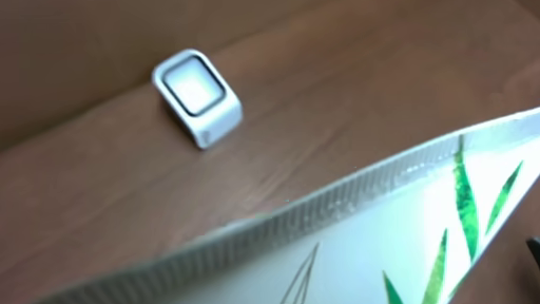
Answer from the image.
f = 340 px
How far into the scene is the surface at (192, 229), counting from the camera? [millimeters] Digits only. 512
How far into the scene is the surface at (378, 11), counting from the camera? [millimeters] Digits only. 746
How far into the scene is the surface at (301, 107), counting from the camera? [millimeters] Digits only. 620
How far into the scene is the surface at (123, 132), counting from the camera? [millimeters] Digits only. 567
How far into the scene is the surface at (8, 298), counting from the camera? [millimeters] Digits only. 455
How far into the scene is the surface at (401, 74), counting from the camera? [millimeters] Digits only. 677
